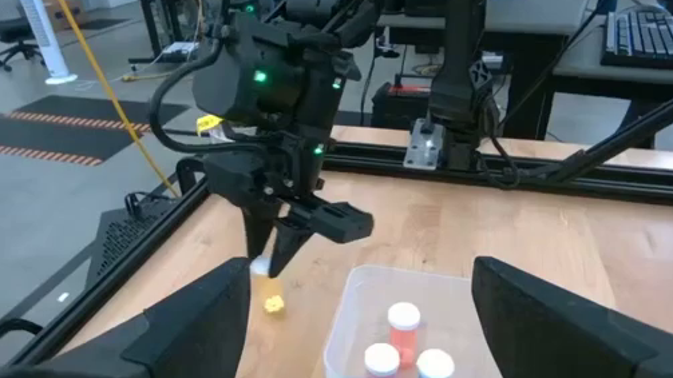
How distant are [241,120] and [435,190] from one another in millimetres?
403

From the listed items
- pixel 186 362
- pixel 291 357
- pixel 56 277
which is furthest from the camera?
pixel 56 277

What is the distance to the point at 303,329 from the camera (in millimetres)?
434

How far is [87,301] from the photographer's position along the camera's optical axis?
45.3 cm

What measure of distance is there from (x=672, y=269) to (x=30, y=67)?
5694 mm

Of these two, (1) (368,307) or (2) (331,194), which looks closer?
(1) (368,307)

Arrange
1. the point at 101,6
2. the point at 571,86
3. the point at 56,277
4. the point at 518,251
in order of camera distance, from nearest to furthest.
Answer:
the point at 518,251, the point at 571,86, the point at 56,277, the point at 101,6

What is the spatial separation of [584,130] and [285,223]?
2544 mm

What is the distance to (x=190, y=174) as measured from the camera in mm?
695

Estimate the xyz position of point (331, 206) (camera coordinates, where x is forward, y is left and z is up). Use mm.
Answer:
(364, 5, -15)

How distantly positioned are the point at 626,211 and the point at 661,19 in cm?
81.2

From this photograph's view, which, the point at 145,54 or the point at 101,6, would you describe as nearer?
the point at 145,54

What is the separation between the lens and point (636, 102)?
896 millimetres

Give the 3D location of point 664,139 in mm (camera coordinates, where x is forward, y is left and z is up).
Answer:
(2428, -1808, 272)

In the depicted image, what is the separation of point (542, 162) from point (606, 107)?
8.153 ft

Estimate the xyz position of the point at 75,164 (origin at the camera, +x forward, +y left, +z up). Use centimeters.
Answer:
(261.9, 161.4, 14.8)

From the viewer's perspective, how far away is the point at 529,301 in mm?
82

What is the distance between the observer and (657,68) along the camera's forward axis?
865 mm

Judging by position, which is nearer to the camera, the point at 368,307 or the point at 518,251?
the point at 368,307

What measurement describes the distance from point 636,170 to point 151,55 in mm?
4604

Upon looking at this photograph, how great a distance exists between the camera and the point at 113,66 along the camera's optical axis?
14.111ft

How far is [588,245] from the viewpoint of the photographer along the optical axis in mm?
532

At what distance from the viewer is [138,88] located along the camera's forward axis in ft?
12.309
